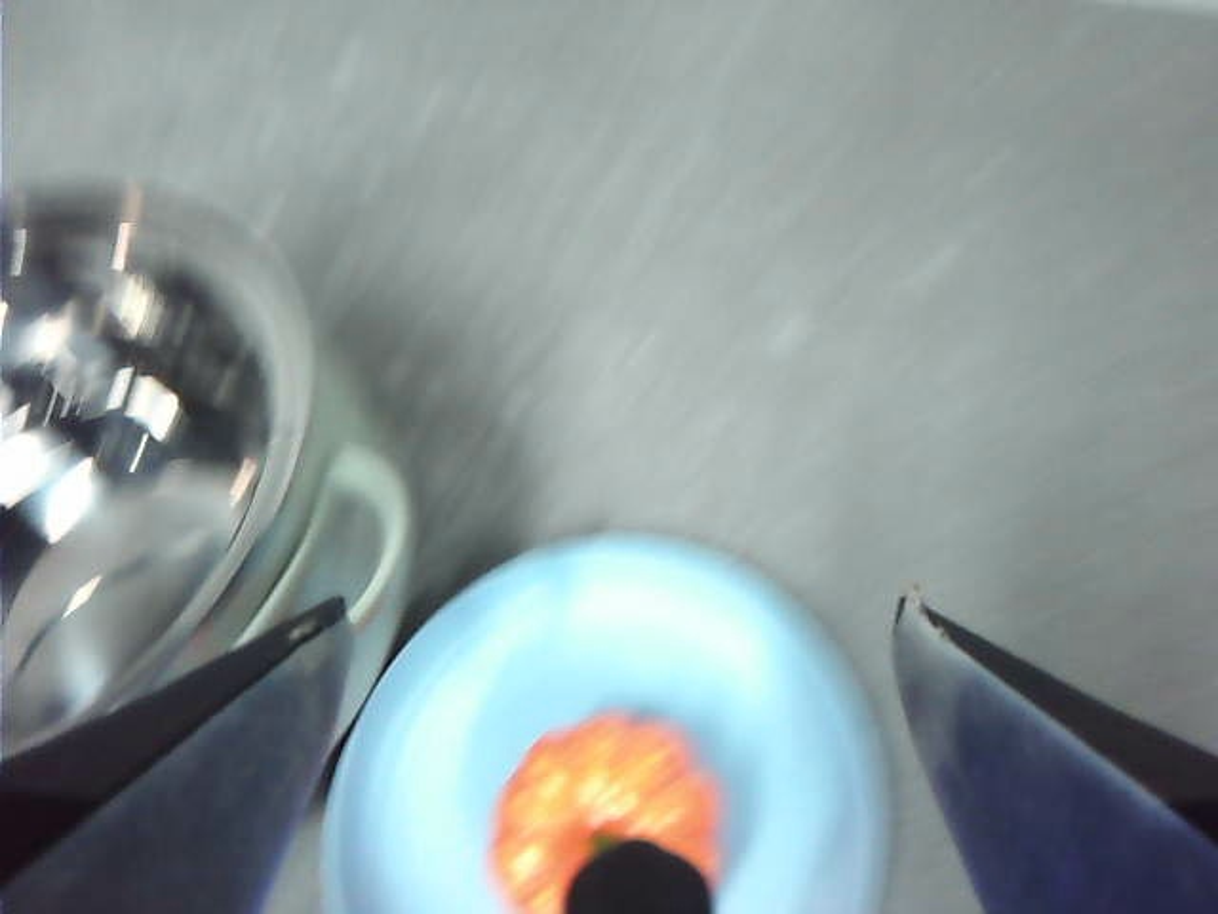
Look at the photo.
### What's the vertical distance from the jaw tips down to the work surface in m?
0.229 m

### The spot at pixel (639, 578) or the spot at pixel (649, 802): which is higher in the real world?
the spot at pixel (649, 802)

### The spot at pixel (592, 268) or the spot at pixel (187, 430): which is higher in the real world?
the spot at pixel (187, 430)

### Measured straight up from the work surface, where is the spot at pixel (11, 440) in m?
0.060 m

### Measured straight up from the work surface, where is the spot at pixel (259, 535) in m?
0.134 m

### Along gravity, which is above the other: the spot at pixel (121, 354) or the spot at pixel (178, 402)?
the spot at pixel (121, 354)

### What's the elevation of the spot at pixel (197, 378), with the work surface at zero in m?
0.070 m

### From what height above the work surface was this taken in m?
0.356 m

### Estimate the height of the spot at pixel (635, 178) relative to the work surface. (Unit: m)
0.000 m

